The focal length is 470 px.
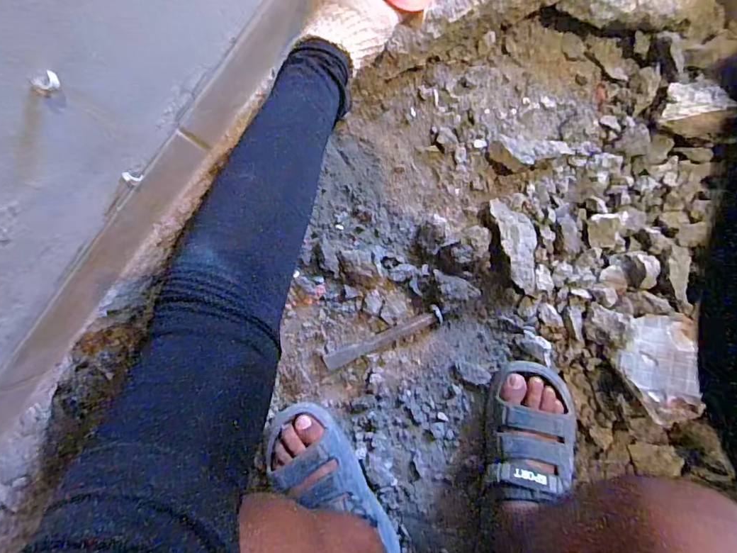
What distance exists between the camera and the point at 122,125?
1.265 feet

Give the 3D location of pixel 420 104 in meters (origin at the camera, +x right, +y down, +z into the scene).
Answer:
(0.070, -0.229, 0.621)

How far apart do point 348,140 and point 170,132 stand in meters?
0.243

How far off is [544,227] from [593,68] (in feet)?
0.733

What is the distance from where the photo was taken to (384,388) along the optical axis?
0.648 m

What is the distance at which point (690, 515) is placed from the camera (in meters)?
0.251

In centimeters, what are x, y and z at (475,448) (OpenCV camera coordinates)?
(15.0, 24.1, 64.9)

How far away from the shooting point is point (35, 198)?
0.349 m

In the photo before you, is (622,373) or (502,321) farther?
(502,321)

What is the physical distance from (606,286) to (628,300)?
31 mm

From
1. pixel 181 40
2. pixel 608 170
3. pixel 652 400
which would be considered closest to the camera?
pixel 181 40

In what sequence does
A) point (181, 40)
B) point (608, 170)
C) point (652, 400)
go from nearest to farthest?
point (181, 40) < point (652, 400) < point (608, 170)

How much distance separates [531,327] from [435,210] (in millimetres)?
206

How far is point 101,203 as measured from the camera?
43.5 cm

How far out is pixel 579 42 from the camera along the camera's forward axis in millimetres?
612

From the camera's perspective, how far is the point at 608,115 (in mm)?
623

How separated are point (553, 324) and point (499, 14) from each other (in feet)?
1.323

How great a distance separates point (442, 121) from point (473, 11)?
5.18 inches

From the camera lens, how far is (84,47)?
29.2 centimetres

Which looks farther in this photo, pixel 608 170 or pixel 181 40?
pixel 608 170

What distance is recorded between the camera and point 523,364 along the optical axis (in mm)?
616

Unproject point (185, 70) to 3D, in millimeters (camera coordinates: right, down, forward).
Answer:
(-159, -179, 411)

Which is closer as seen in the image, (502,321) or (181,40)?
(181,40)
